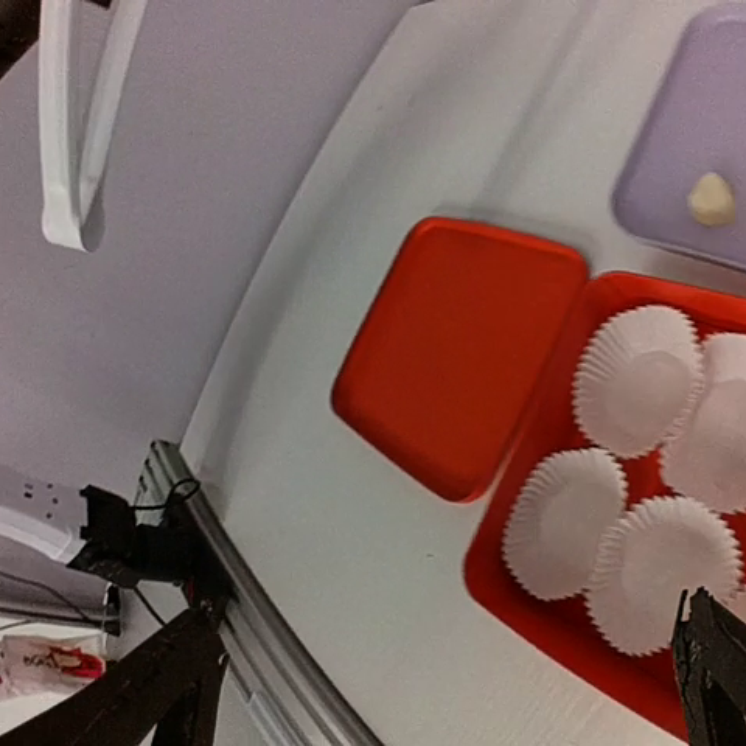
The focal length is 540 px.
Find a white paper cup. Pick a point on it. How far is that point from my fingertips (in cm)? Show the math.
Where the fingertips would meet: at (446, 646), depth ≈ 9.3 cm
White paper cup: at (574, 496), depth ≈ 27.8 cm
Ahead = object depth - fingertip depth = 27.8 - 9.3 = 18.5 cm
Right of the fingertips ≈ 6.7 cm
Down from the fingertips ≈ 1.4 cm
Straight-line distance = sqrt(ahead^2 + right^2 + down^2) = sqrt(18.5^2 + 6.7^2 + 1.4^2) = 19.7 cm
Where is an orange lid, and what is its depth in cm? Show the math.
Location: (435, 381)
Opposite edges: (398, 465), (507, 231)
Span in the image = sqrt((507 - 398)^2 + (465 - 231)^2) = 258 px
Real span ≈ 19.2 cm
Distance = focal length * real span / span in the image = 540 * 19.2 / 258 = 40.2 cm
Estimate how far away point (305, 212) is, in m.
0.618
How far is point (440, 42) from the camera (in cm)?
54.9
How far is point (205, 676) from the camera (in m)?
0.086
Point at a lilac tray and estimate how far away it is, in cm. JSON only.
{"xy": [726, 115], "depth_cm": 29.4}
